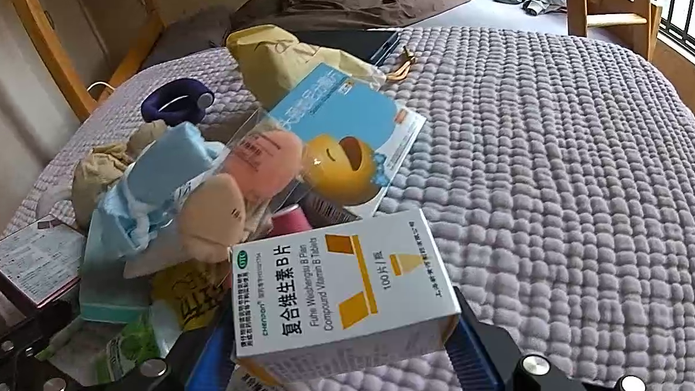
Operator: How wide is the white vitamin box where the fingers would close on it? In cm, please. Tell me briefly.
Robot: Roughly 6.1 cm.
Operator: How far is the white vitamin box at pixel [340, 300] located from the blue carton at pixel [358, 143]? In cm, please. Tell me briefly.
Robot: I'd say 12.5 cm.
Operator: nearer the camera? the white vitamin box or the quilt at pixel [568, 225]
Tell me briefly.
Robot: The closer one is the white vitamin box.
